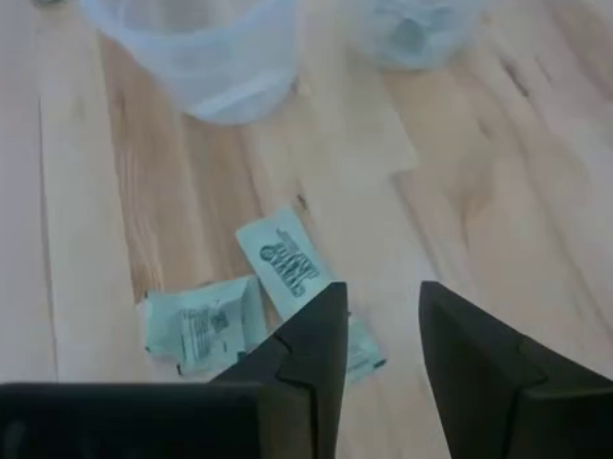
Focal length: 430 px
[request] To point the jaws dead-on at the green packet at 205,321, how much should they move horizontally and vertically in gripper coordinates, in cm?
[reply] 7.9 cm to the left; 6.5 cm down.
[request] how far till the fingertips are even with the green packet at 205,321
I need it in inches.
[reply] About 3.4 in.
